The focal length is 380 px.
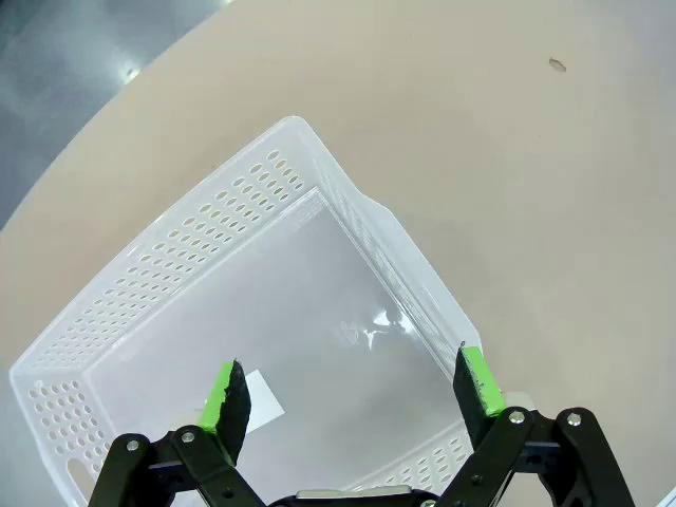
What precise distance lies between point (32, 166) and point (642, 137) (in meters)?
2.188

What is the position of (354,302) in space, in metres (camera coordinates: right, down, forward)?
(0.011, 0.028, 0.245)

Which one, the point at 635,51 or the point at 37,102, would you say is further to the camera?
the point at 37,102

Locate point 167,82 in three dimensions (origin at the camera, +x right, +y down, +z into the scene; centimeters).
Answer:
(-14.8, -15.3, 28.7)

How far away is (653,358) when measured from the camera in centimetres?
20.7

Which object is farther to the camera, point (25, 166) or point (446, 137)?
point (25, 166)

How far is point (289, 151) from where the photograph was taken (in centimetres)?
20.1

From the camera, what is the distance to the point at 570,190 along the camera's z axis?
0.754ft

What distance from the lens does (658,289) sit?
0.693ft

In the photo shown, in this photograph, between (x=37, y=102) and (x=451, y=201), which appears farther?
(x=37, y=102)

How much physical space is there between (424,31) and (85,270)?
34.2cm

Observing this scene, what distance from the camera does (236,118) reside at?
0.890ft

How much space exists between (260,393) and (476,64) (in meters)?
0.284

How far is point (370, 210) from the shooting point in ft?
0.589

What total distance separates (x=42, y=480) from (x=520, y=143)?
0.562 meters

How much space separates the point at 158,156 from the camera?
27.9 centimetres

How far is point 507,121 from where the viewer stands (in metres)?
0.241

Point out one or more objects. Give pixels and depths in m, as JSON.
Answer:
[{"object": "basket", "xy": [212, 231], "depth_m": 0.226}]
